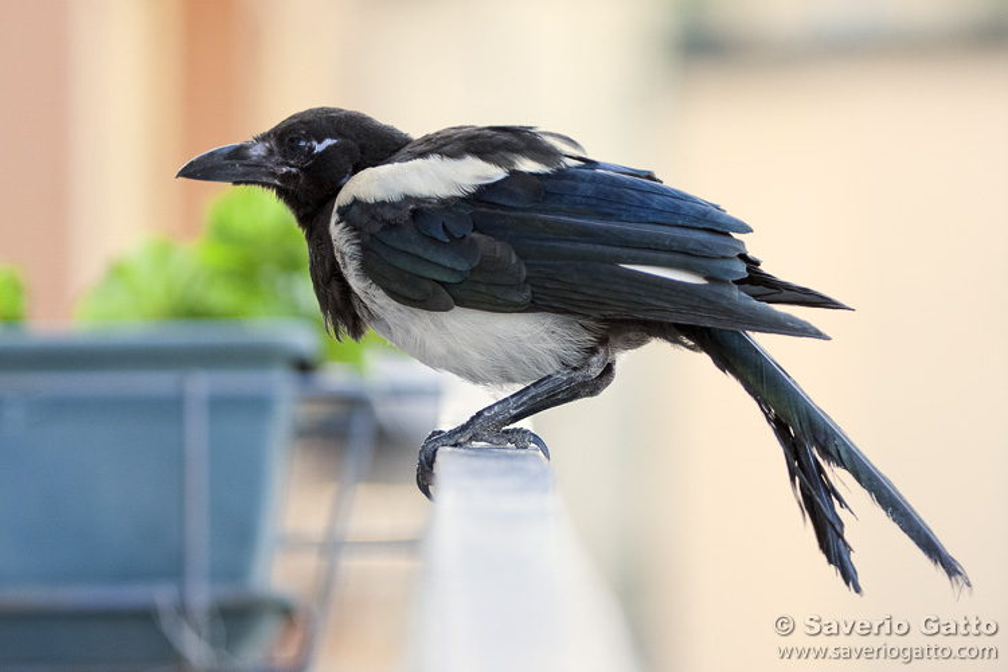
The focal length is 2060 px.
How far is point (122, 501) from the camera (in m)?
0.895
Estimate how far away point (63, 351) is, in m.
0.863
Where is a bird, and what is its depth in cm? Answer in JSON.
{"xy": [547, 285], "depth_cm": 84.7}
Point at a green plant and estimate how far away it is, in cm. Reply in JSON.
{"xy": [217, 273], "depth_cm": 102.2}
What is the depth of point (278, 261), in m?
1.048
